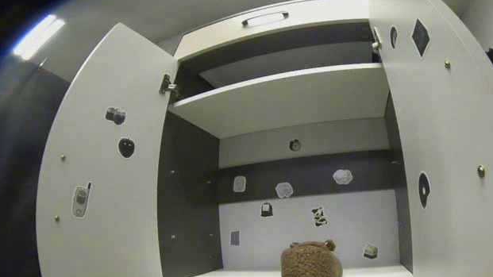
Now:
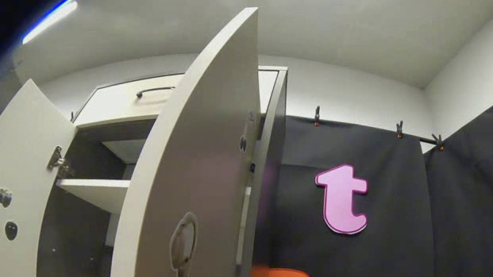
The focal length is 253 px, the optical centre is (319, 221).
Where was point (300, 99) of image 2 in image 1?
hidden
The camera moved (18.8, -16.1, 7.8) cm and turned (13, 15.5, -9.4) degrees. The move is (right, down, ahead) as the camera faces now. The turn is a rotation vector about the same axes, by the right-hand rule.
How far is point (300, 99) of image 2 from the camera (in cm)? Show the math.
In image 1: hidden, so can't triangulate
Depth by eye ≈ 151.3 cm
